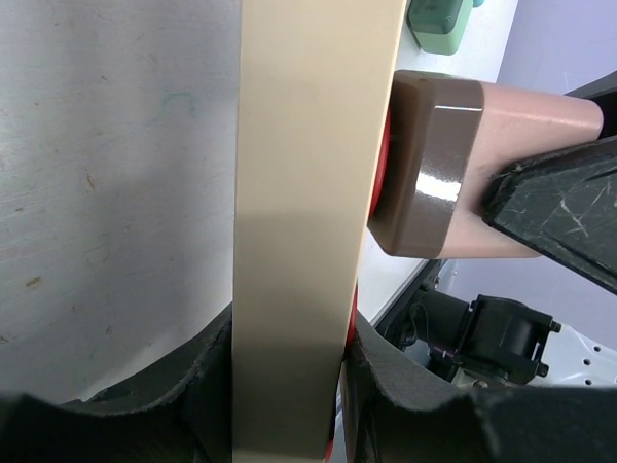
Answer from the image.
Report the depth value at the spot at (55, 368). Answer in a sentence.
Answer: Relative to the camera, the spot at (55, 368) sits at a depth of 11.2 cm.
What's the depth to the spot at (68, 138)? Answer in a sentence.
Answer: Relative to the camera, the spot at (68, 138) sits at a depth of 9.5 cm.
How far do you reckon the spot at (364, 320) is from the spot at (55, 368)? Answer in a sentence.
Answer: The spot at (364, 320) and the spot at (55, 368) sit about 8.9 cm from each other.
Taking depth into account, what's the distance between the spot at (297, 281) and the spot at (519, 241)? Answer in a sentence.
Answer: The distance from the spot at (297, 281) to the spot at (519, 241) is 5.2 cm.
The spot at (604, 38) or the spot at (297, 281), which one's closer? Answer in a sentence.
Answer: Between the spot at (297, 281) and the spot at (604, 38), the one closer to the camera is the spot at (297, 281).
